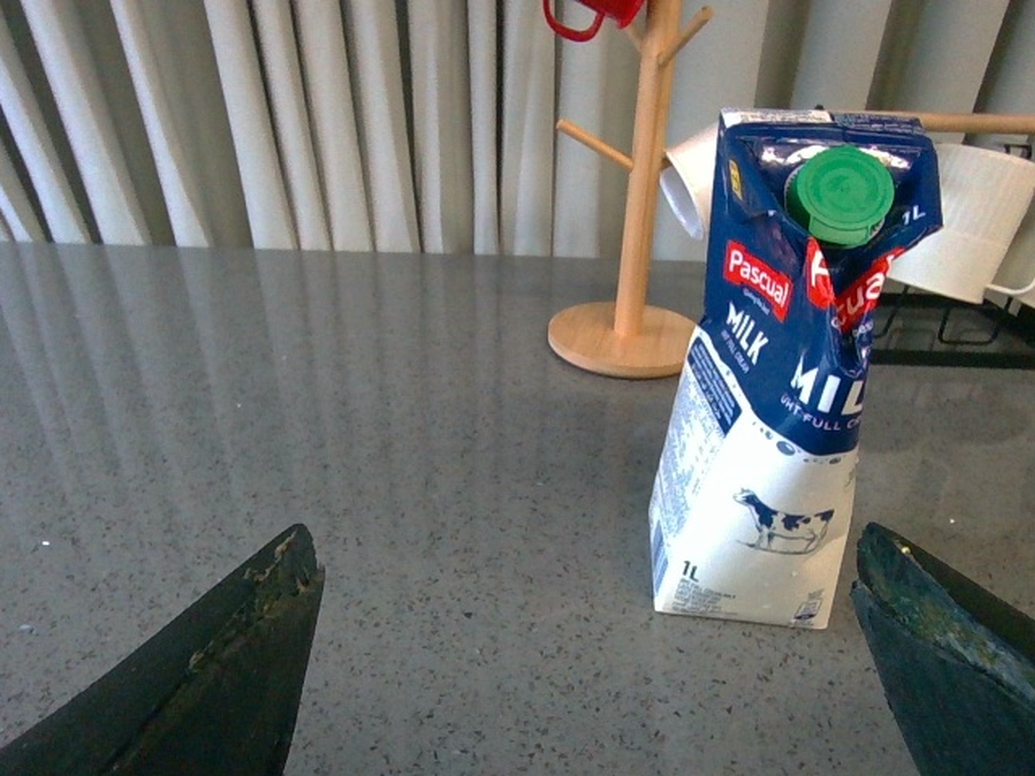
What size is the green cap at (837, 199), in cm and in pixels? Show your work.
Physical size ~ 3.1 cm
Edge pixels: (809, 232), (874, 158)
Apparent size = sqrt((874 - 809)**2 + (232 - 158)**2) = 98 px
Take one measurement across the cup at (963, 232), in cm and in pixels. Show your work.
Physical size ~ 9.6 cm
Edge pixels: (945, 294), (988, 150)
Apparent size = sqrt((988 - 945)**2 + (294 - 150)**2) = 150 px
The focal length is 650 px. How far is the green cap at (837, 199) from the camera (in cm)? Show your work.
Distance from the camera = focal length * physical size / apparent size = 650 * 3.1 / 98 = 20.6 cm
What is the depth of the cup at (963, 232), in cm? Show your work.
Distance from the camera = focal length * physical size / apparent size = 650 * 9.6 / 150 = 41.6 cm
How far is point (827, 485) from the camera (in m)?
0.22
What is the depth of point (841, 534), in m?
0.24
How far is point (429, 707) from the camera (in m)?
0.24
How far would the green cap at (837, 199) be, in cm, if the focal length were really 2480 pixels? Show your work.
Distance from the camera = focal length * physical size / apparent size = 2480 * 3.1 / 98 = 78.4 cm
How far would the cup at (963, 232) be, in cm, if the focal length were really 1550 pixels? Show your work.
Distance from the camera = focal length * physical size / apparent size = 1550 * 9.6 / 150 = 99.2 cm
